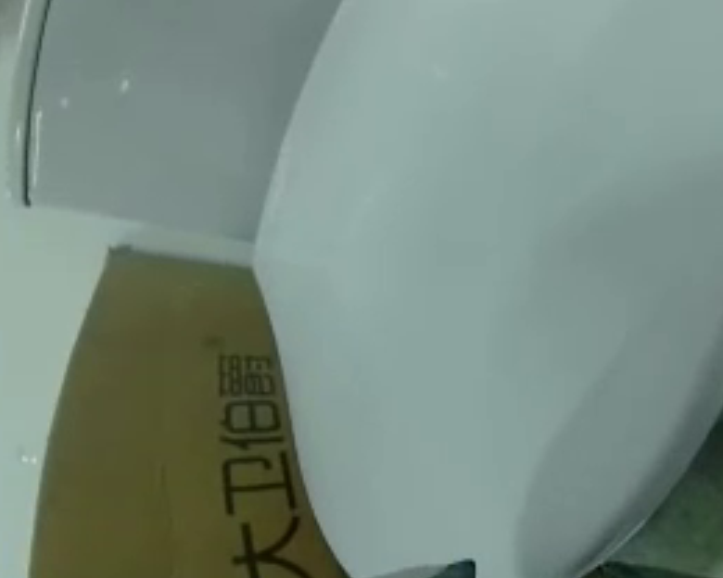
Q1. Tell me if point (190, 359) is farther away than point (243, 120).
A1. Yep

Q2. Tell me if point (218, 493) is farther away than point (301, 270).
A2. Yep

Q3. Tell me if point (187, 268) is farther away than point (307, 65).
A3. Yep

Q4. How far is point (246, 123) away from point (301, 270)? Answer in cm.
A4. 19 centimeters

